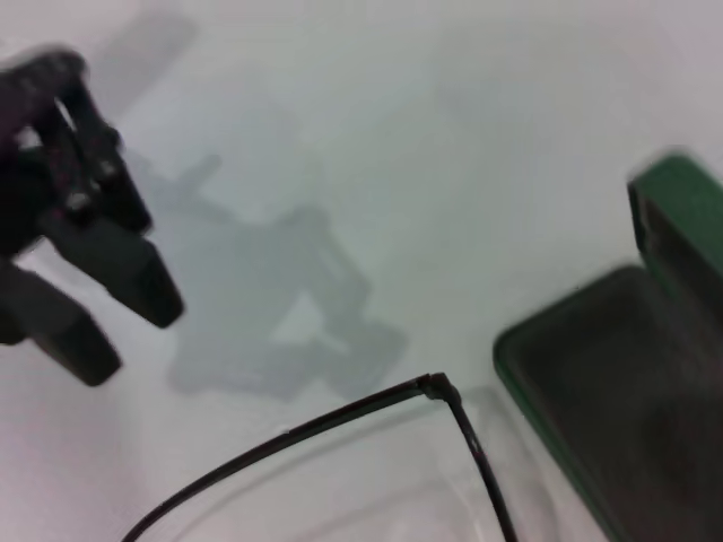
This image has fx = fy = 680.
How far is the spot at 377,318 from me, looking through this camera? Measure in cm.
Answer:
26.0cm, roughly.
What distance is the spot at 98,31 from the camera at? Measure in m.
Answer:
I'd say 0.357m.
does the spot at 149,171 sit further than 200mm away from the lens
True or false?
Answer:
True
